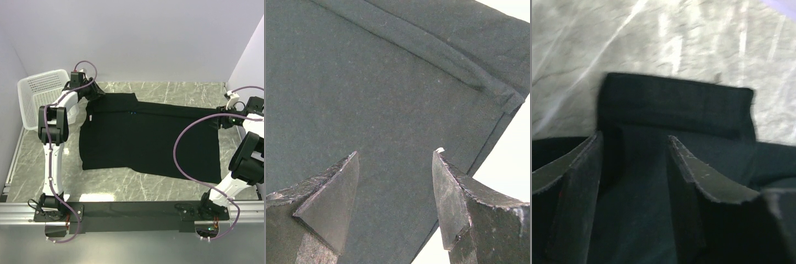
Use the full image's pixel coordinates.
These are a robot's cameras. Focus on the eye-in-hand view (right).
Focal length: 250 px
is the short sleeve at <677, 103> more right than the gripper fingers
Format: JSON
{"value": true}
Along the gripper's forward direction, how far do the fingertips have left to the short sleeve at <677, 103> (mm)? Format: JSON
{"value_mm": 55}
